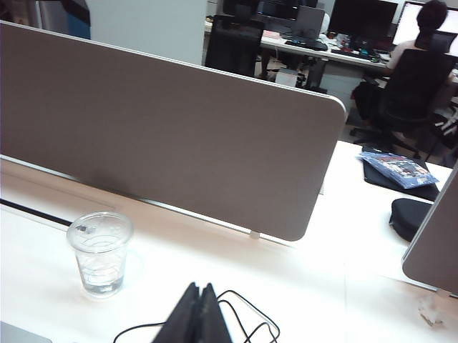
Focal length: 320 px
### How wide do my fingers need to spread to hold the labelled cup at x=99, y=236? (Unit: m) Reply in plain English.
For the labelled cup at x=99, y=236, the width is 0.084 m.

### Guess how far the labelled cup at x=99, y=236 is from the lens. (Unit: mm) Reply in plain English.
Relative to the camera, the labelled cup at x=99, y=236 sits at a depth of 500 mm.

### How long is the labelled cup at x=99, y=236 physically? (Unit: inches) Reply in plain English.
The span of the labelled cup at x=99, y=236 along its longest direction is 5.1 in.

